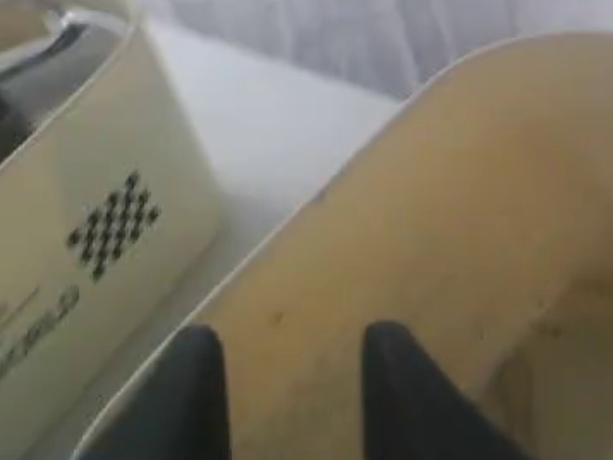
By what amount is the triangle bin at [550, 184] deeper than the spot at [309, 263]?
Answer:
6.7 cm farther.
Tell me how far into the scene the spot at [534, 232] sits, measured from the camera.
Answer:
Estimated at 36.7 cm.
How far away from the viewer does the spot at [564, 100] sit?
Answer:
I'd estimate 31.0 cm.
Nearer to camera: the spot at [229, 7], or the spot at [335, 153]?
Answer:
The closer one is the spot at [335, 153].
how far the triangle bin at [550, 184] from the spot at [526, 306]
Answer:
Roughly 6.7 cm in a straight line.
